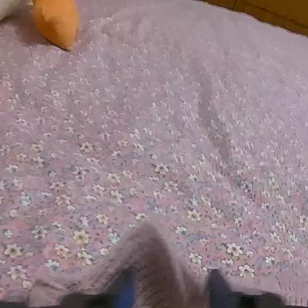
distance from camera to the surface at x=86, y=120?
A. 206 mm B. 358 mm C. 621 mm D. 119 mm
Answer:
B. 358 mm
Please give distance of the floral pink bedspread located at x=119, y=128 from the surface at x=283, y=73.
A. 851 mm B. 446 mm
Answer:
B. 446 mm
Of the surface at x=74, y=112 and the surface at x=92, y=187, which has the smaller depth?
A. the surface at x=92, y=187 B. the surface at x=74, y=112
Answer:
A. the surface at x=92, y=187
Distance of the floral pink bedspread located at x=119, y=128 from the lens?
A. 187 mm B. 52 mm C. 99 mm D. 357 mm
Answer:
D. 357 mm
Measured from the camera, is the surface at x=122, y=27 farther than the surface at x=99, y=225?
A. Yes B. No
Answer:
A. Yes
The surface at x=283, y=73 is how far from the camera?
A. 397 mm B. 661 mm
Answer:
B. 661 mm
